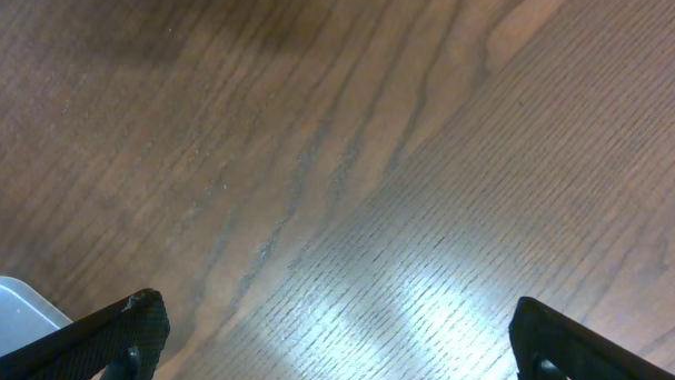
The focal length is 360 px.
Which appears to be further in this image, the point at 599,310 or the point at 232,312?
the point at 599,310

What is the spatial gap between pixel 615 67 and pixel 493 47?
7.4cm

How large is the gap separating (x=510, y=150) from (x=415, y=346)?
135mm

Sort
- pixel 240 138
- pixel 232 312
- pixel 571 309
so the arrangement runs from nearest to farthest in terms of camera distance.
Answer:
1. pixel 240 138
2. pixel 232 312
3. pixel 571 309

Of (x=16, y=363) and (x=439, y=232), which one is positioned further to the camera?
(x=439, y=232)

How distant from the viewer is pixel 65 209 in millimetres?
193

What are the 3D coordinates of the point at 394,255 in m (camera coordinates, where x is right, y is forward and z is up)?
(0.034, 0.216, -0.039)

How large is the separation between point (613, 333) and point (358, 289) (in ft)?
0.587

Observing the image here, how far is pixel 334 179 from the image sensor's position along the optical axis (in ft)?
0.667

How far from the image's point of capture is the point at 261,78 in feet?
0.619

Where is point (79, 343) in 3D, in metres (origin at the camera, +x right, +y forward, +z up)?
(-0.050, 0.068, -0.030)

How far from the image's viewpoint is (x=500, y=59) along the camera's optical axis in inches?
7.79

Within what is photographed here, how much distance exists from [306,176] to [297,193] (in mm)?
11

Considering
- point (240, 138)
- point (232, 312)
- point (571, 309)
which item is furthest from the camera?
point (571, 309)

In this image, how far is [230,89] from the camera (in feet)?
0.619

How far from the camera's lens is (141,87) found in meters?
0.184

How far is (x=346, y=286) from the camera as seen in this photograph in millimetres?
217

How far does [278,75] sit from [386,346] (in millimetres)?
176

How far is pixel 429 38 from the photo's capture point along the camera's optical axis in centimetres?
19.2

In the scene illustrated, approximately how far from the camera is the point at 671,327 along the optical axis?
0.805 ft

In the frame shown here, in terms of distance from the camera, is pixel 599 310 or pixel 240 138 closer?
pixel 240 138

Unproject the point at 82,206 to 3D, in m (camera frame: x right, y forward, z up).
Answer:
(-0.139, 0.194, -0.009)

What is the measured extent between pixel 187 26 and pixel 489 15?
15.8 centimetres
